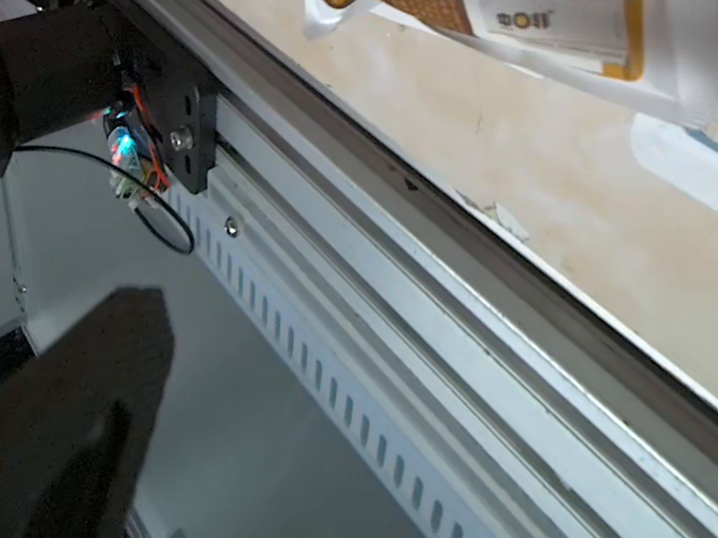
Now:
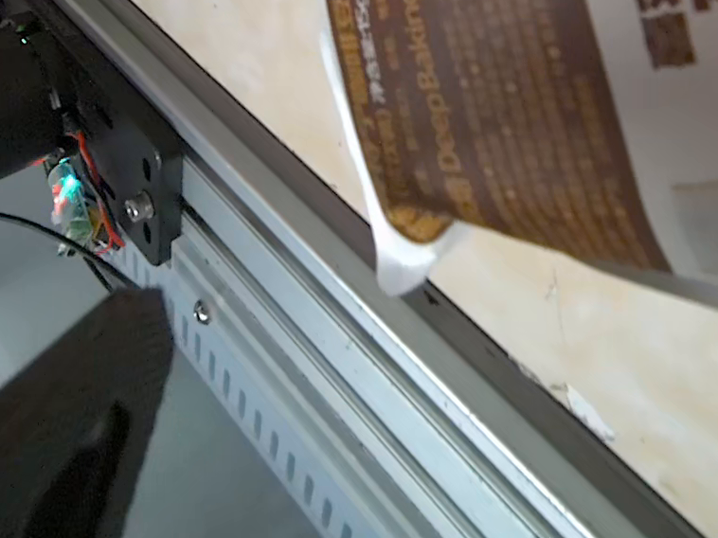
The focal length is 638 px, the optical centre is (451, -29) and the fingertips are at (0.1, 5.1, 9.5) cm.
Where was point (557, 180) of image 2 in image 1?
out of view
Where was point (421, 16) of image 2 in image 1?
out of view
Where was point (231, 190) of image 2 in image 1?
[256, 115]
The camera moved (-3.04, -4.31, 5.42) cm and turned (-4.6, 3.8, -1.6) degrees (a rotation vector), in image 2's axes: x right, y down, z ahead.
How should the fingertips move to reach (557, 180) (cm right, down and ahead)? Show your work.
Match in image 1: out of view, so can't triangulate
Depth ≈ 9.5 cm
Right of the camera ≈ 1.6 cm
Down from the camera ≈ 2.9 cm
Offset = (right, down, depth) - fingertips = (1.6, 2.9, 9.5) - (0.1, 5.1, 9.5) = (1.5, -2.2, 0.0) cm
Between the fingers? no
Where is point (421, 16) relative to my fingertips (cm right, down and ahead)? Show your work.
Match in image 1: out of view, so can't triangulate
Depth ≈ 10.3 cm
Right of the camera = (x - centre x) × depth / focal length = (421 - 451) × 10.3 / 638 = -0.5 cm
Down from the camera = (y - centre y) × depth / focal length = (16 - (-29)) × 10.3 / 638 = 0.7 cm
Offset = (right, down, depth) - fingertips = (-0.5, 0.7, 10.3) - (0.1, 5.1, 9.5) = (-0.6, -4.4, 0.8) cm
Between the fingers? no
